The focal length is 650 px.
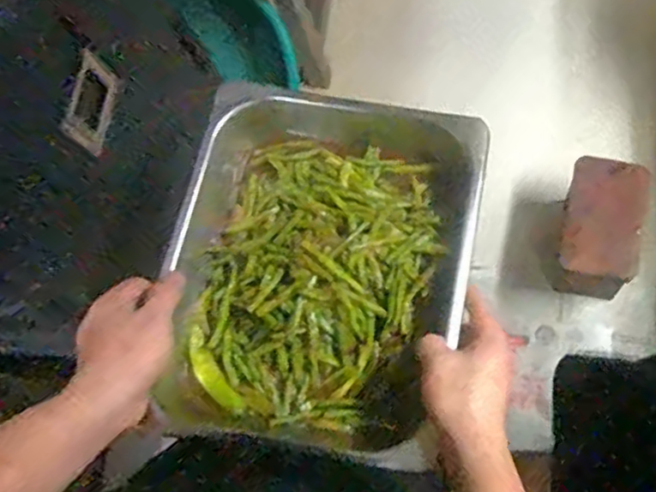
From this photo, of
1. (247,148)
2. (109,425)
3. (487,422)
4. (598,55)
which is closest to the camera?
(487,422)

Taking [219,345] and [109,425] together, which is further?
[219,345]

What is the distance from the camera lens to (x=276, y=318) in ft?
1.95

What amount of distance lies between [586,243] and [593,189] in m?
0.14

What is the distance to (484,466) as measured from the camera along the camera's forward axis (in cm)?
46.5

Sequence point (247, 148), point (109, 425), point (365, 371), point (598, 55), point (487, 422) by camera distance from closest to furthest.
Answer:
1. point (487, 422)
2. point (109, 425)
3. point (365, 371)
4. point (247, 148)
5. point (598, 55)

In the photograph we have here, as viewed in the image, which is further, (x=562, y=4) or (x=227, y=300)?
(x=562, y=4)

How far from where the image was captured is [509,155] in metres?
2.17

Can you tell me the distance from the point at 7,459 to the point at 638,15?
2.18 m

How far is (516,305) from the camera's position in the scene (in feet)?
4.99

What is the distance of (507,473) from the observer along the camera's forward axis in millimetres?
462

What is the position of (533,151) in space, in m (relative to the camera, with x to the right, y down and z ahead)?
(0.702, -0.327, 2.126)

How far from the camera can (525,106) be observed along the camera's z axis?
2.15 metres

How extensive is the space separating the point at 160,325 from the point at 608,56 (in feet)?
6.24

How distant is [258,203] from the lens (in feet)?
2.14

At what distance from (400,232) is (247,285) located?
5.75 inches

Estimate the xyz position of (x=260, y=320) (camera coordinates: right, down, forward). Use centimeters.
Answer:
(-5.7, 6.6, 60.3)

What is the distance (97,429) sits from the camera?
20.46 inches

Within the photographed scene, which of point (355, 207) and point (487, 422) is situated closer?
point (487, 422)

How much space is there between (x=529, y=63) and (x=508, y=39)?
12.6 centimetres

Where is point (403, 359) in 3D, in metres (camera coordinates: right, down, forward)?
(0.069, 0.102, 0.583)

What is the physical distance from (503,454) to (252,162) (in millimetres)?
381

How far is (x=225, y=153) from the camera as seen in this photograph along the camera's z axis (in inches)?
25.70
